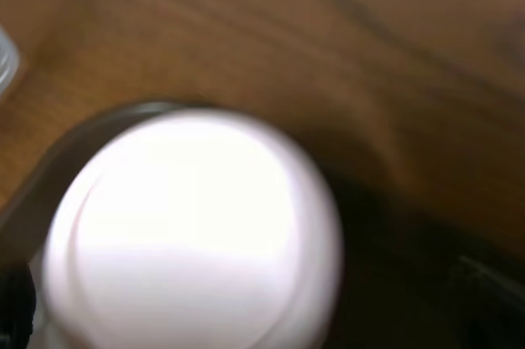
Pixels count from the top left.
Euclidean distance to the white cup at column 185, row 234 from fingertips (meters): 0.027
